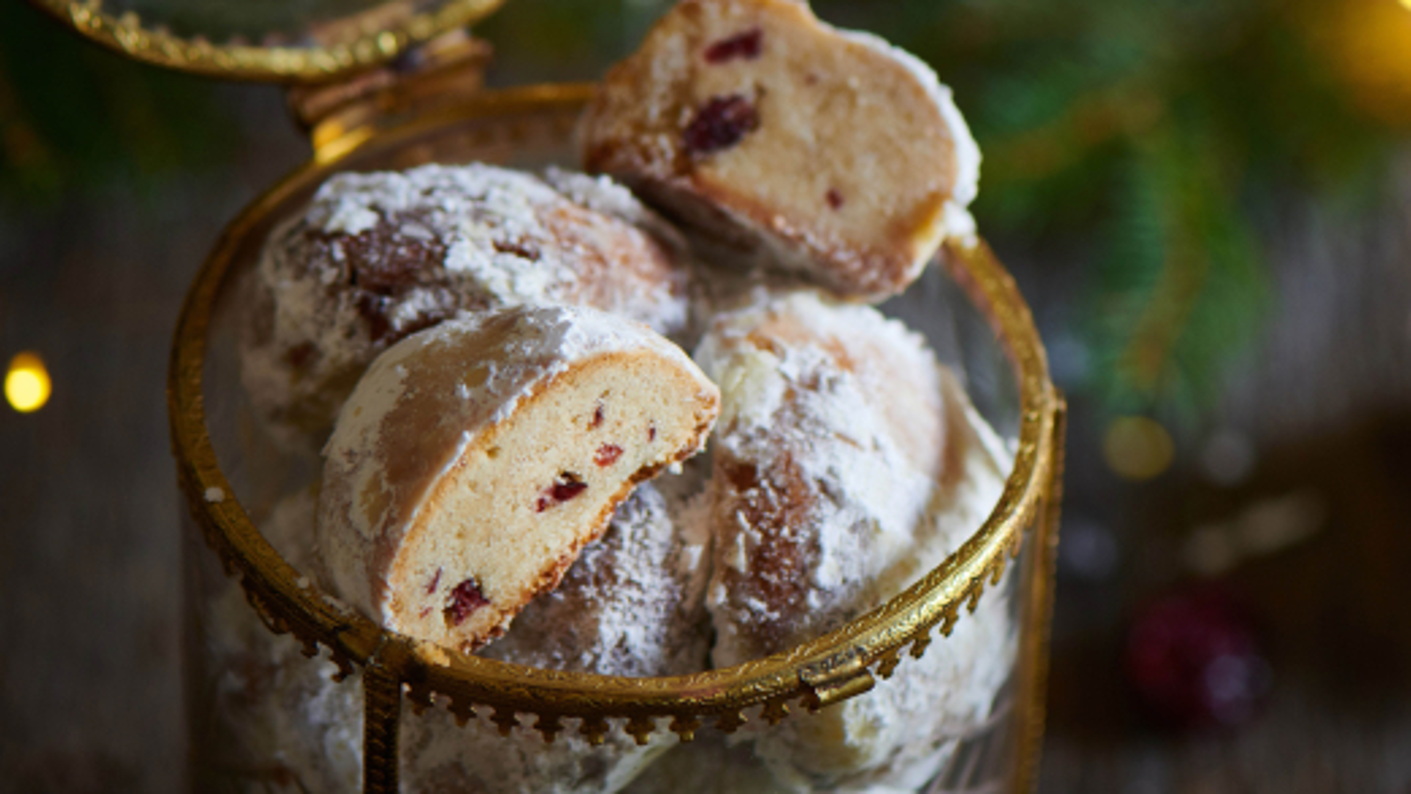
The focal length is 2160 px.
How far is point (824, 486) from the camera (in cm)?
18.6
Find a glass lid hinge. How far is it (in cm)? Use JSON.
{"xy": [388, 90], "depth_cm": 22.8}
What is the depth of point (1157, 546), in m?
0.308
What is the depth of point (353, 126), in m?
0.227
